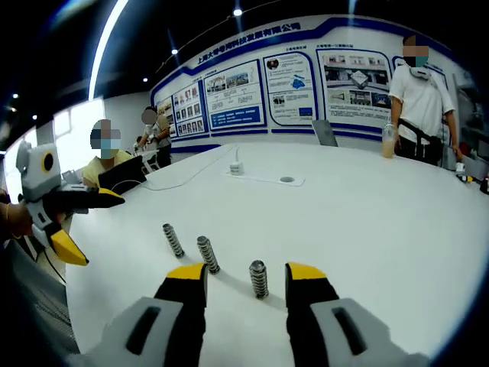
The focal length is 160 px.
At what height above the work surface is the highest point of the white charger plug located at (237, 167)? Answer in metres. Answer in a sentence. Measured up from the work surface, the highest point of the white charger plug located at (237, 167) is at 0.04 metres.
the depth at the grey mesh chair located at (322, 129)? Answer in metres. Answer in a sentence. Along the camera's viewing axis, the grey mesh chair located at (322, 129) is 1.03 metres out.
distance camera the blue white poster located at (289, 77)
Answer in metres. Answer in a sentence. The blue white poster located at (289, 77) is at a depth of 1.70 metres.
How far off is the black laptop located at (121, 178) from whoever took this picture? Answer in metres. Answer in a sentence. Looking through the camera, the black laptop located at (121, 178) is about 0.52 metres away.
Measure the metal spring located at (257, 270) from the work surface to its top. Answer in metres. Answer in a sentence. As it sits, the metal spring located at (257, 270) is 0.06 metres tall.
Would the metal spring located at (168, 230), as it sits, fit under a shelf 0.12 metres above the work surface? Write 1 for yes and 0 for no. 1
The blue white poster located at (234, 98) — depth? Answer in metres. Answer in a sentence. From the lens, the blue white poster located at (234, 98) is about 2.30 metres away.
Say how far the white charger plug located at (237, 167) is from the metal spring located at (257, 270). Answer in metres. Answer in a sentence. Going straight from the white charger plug located at (237, 167) to the metal spring located at (257, 270) covers 0.40 metres.
